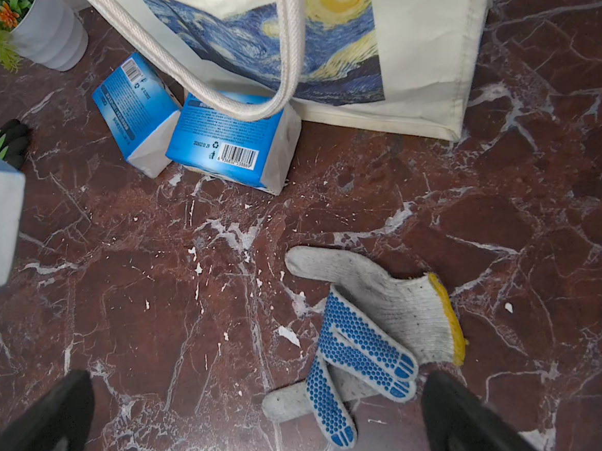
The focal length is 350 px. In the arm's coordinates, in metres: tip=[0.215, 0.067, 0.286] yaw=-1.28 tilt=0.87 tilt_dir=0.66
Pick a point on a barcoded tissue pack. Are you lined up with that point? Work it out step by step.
Barcoded tissue pack: pixel (240, 151)
Going straight down, the gripper lands at: (365, 337)
Offset right in the picture ≈ -0.106 m
Offset up in the picture ≈ 0.169 m
Picture right, in the arm's axes = (cos(yaw), sin(yaw)) = (cos(-1.28), sin(-1.28)) = (0.287, -0.958)
Picture up, in the arm's axes = (-sin(yaw), cos(yaw)) = (0.958, 0.287)
Move = offset right × picture right + offset up × picture up = -0.106 × (0.287, -0.958) + 0.169 × (0.958, 0.287) = (0.131, 0.150) m
New position = tip + move = (0.215, 0.067) + (0.131, 0.150) = (0.346, 0.217) m
Length of the move = √(0.131² + 0.150²) = 0.199 m
Lined up (within 0.02 m)? 0.199 ≥ 0.02, so no
